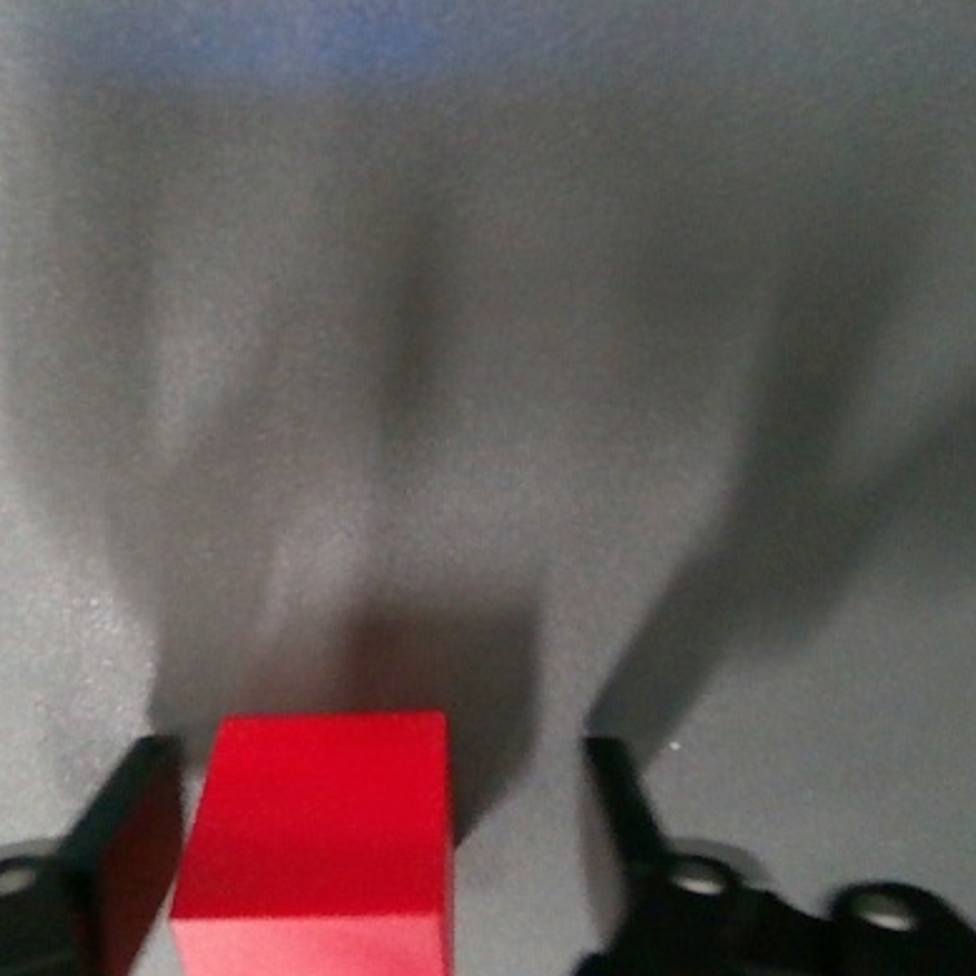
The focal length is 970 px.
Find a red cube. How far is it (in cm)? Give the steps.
Pixel: (319, 869)
Edges: (176, 883), (452, 880)
Size in pixels = √((452 − 176)² + (883 − 880)²) = 276 px
Physical size ≈ 3.5 cm
Depth = focal length × physical size / size in pixels = 970 × 3.5 / 276 = 12.3 cm
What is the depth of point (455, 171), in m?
0.107
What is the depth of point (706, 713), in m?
0.145
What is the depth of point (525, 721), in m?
0.147
